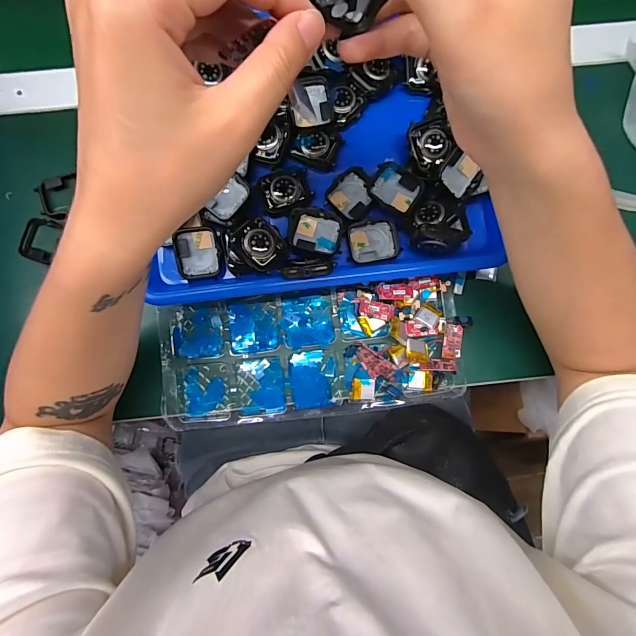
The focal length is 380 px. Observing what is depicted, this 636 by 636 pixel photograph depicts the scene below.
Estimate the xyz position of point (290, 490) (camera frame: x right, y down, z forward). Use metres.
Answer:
(-0.023, 0.142, 0.311)

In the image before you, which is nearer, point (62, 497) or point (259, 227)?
point (62, 497)

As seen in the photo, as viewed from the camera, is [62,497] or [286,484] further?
[286,484]

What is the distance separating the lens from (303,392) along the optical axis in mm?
338

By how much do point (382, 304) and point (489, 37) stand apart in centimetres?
21.7

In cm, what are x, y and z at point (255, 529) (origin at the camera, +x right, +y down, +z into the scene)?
(-4.3, 14.5, 26.0)

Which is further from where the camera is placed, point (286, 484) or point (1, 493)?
point (286, 484)

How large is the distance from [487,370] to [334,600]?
229mm

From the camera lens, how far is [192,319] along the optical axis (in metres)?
0.34

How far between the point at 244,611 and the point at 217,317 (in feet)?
0.71

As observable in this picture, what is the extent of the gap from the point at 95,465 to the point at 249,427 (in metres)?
0.29

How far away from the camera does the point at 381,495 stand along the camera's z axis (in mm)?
316

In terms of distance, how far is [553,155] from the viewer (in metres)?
0.17

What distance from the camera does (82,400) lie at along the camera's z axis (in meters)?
0.25

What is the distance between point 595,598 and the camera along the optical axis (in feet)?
0.64

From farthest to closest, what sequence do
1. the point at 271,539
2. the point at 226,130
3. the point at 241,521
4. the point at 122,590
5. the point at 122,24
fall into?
the point at 241,521
the point at 271,539
the point at 122,590
the point at 226,130
the point at 122,24

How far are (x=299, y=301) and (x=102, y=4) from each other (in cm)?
24.7

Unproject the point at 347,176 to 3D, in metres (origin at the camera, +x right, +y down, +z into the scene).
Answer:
(0.025, -0.123, 0.331)

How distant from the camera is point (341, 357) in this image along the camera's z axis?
34.0cm

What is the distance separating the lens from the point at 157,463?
2.685 ft

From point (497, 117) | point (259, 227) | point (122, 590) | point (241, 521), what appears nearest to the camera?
point (497, 117)

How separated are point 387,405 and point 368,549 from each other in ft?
0.38

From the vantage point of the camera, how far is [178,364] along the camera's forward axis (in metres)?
0.34
